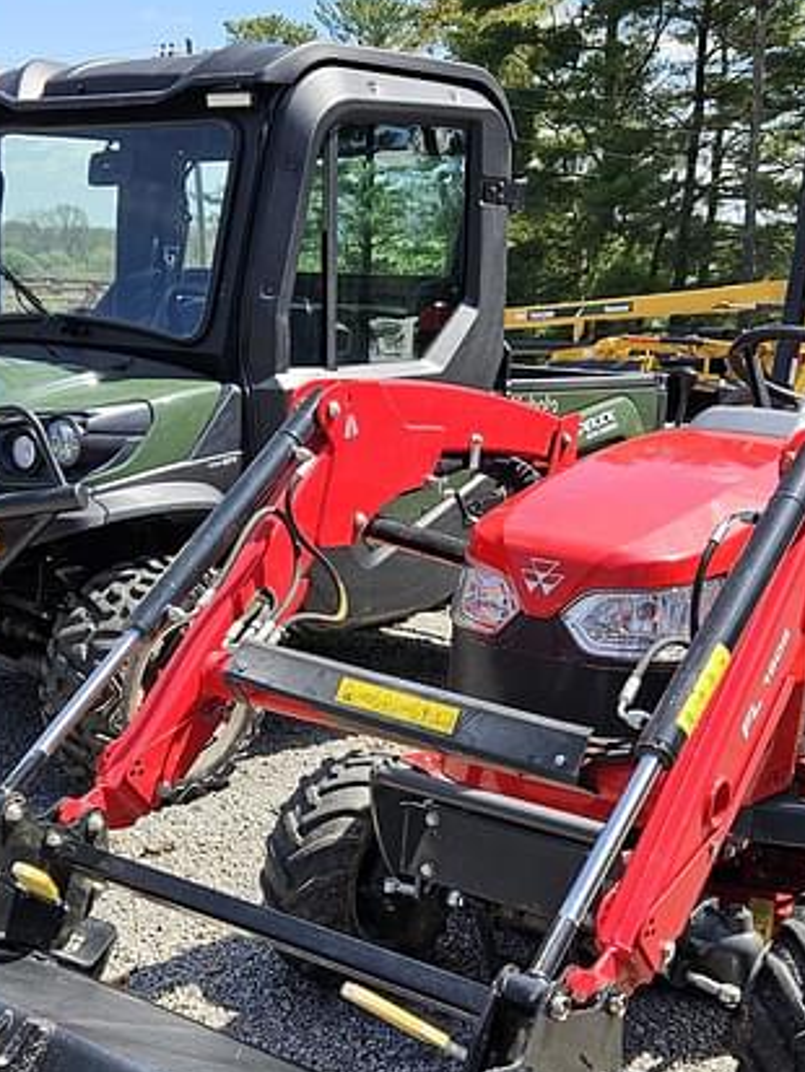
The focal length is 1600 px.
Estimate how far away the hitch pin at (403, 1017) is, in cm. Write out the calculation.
Edge pixels: (339, 987), (466, 1057)
Actual size ≈ 25.6 cm
Apparent size = sqrt((466 - 339)^2 + (1057 - 987)^2) = 145 px
Distance = focal length * actual size / apparent size = 1600 * 25.6 / 145 = 282.5 cm
